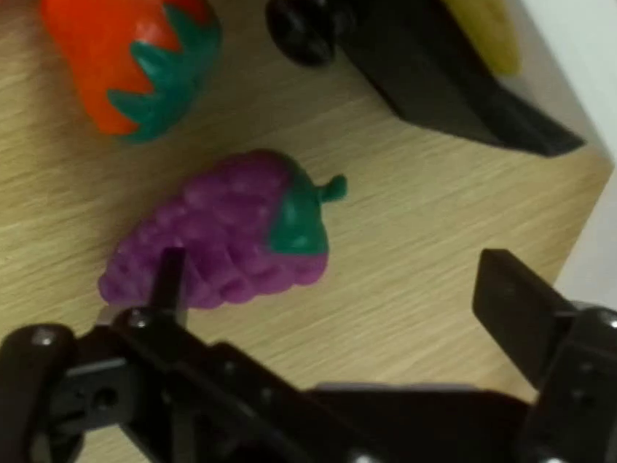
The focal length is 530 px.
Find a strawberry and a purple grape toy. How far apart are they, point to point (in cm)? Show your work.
Strawberry: at (97, 47), depth ~ 13.3 cm
Purple grape toy: at (221, 229), depth ~ 16.2 cm
Offset in the image plane ~ 5.5 cm
Depth offset = 16.2 - 13.3 = 2.9 cm
Total distance = sqrt(offset in the image plane**2 + depth offset**2) = sqrt(5.5**2 + 2.9**2) = 6.2 cm
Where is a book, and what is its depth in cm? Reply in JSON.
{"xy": [579, 33], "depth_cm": 7.7}
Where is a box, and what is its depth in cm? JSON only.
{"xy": [403, 63], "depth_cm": 14.2}
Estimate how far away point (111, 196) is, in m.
0.182
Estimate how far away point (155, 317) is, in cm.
11.6
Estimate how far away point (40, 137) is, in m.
0.170
